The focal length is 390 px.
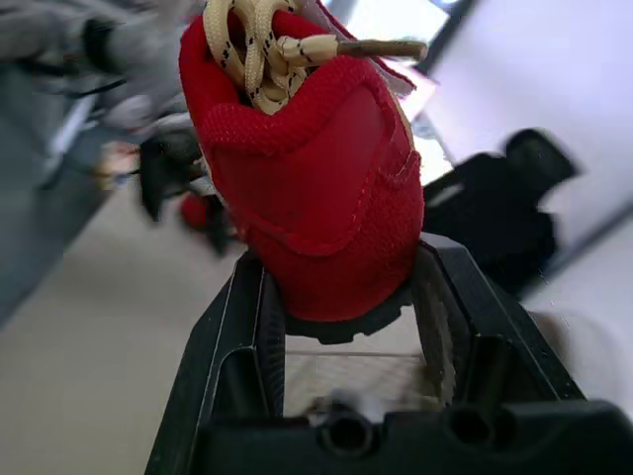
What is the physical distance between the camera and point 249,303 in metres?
0.07

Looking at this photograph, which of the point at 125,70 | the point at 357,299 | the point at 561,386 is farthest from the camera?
the point at 125,70

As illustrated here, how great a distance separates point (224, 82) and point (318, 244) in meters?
0.04

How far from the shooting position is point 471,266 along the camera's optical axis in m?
0.08

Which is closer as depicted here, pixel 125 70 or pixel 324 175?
pixel 324 175

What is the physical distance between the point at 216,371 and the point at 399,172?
0.168 feet

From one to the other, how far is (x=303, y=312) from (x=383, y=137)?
4.3cm

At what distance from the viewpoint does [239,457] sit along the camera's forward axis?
52mm

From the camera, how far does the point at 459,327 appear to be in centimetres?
6.7

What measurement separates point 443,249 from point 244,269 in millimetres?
43

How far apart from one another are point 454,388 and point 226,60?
0.07 metres

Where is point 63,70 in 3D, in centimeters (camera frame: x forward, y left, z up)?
(39.2, 26.5, 17.3)

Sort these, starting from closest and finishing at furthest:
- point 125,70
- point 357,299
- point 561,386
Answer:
point 561,386 < point 357,299 < point 125,70

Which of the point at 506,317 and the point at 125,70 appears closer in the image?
the point at 506,317

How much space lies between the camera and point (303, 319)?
3.61 inches

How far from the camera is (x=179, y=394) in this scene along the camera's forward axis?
0.06 m

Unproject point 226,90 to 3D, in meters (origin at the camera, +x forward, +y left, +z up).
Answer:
(0.075, 0.018, 0.029)

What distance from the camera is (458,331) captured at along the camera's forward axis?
0.221ft

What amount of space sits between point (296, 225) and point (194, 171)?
0.28 meters

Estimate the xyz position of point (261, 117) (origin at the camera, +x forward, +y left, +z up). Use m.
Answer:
(0.066, 0.010, 0.021)

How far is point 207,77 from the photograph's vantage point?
0.07 m

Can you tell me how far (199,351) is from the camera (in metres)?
0.07
